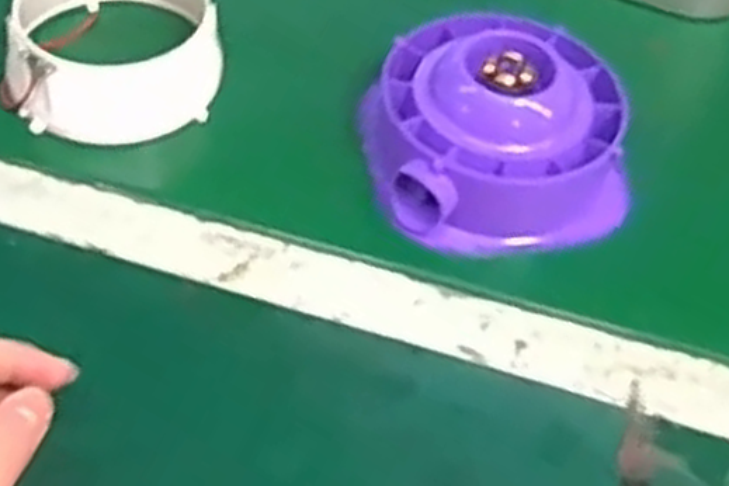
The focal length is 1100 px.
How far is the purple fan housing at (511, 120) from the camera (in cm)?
59.8
